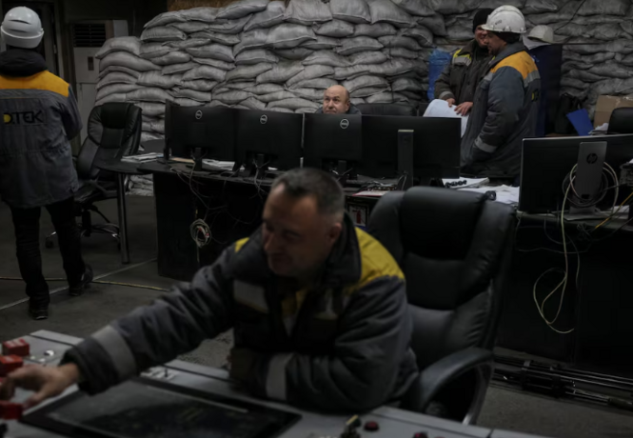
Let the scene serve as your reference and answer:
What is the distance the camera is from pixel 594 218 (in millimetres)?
3191

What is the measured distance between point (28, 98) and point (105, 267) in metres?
1.51

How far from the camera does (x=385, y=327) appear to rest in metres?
1.58

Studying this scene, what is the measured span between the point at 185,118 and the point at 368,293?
306 centimetres

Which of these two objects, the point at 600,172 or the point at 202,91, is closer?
the point at 600,172

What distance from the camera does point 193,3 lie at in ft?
24.6

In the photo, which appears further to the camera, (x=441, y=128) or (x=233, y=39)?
(x=233, y=39)

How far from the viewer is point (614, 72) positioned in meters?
5.64

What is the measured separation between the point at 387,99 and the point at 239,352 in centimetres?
487

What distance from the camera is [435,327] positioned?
2.06 m

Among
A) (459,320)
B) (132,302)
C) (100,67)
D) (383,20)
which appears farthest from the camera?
(100,67)

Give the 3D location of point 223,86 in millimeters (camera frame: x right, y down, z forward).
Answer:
(-873, -1243, 6777)

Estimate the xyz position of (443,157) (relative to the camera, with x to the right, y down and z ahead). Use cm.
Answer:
(63, -30, 359)

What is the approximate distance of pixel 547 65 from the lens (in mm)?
5641

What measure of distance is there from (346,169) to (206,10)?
352 cm

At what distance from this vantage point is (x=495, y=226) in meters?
2.00

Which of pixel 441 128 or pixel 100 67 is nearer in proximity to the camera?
pixel 441 128

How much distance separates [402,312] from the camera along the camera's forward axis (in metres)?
1.63

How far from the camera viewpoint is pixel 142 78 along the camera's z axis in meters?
7.02

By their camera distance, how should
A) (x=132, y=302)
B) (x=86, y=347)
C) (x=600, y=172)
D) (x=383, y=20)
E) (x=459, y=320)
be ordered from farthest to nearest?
(x=383, y=20) > (x=132, y=302) > (x=600, y=172) > (x=459, y=320) > (x=86, y=347)

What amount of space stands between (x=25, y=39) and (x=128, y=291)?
1.59 m

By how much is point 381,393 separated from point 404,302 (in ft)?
0.74

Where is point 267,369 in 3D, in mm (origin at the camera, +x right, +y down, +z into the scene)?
(-105, 328, 1567)
